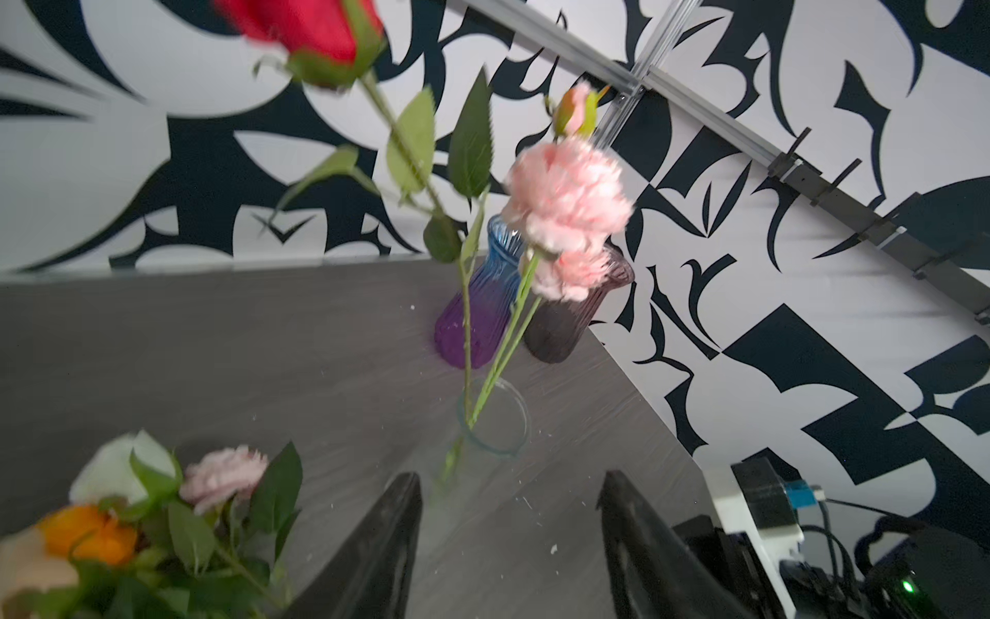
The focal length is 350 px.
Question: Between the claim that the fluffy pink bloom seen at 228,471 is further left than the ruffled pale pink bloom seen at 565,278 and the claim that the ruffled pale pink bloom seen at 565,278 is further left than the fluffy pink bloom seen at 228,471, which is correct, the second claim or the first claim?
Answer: The first claim.

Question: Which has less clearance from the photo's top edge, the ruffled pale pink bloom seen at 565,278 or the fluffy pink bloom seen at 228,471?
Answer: The ruffled pale pink bloom.

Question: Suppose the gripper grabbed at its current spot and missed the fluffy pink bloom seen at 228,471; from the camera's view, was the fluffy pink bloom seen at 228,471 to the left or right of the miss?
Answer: Left.

